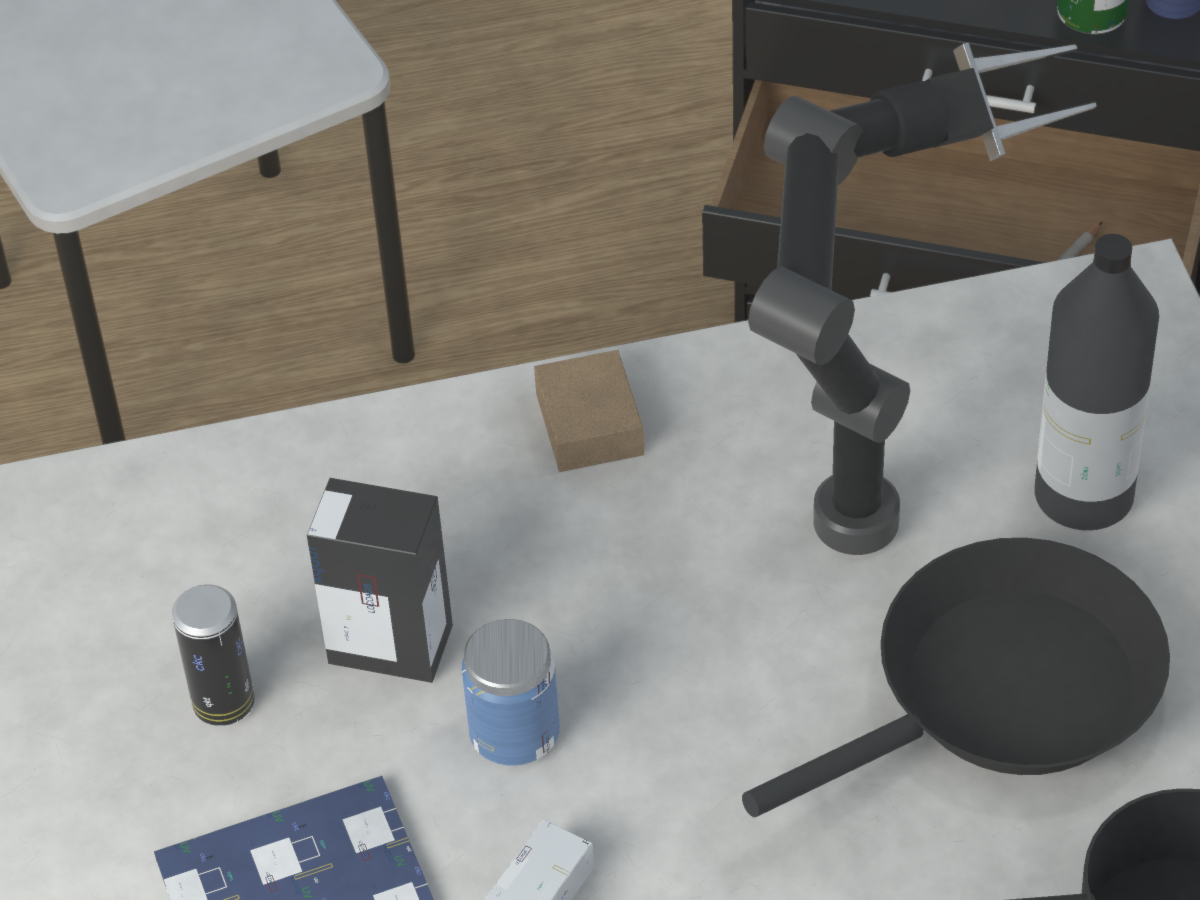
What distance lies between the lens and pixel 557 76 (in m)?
4.307

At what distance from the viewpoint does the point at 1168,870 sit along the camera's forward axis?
2597 millimetres

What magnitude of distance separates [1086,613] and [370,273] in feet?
5.042

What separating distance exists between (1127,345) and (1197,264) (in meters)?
1.001

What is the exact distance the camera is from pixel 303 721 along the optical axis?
2729 millimetres

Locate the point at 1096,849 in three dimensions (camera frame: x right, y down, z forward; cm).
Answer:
(38.8, 31.2, 252.6)

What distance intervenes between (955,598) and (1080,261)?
43.1 cm

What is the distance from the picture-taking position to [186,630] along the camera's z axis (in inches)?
103.57

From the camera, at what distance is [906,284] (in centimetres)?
347.8

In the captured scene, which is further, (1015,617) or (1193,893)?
(1015,617)

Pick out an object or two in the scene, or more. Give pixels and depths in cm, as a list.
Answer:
- can [213, 654]: 264.9 cm
- pan [1007, 664]: 273.5 cm

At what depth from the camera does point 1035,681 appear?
2723 millimetres

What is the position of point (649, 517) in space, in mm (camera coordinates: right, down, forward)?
(44, 60, 2859)

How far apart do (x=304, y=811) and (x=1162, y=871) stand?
0.698 meters

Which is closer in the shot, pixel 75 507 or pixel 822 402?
pixel 822 402

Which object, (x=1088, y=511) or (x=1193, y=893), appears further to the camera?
(x=1088, y=511)

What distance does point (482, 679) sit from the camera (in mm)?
2611

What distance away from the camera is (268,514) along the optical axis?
2878 millimetres
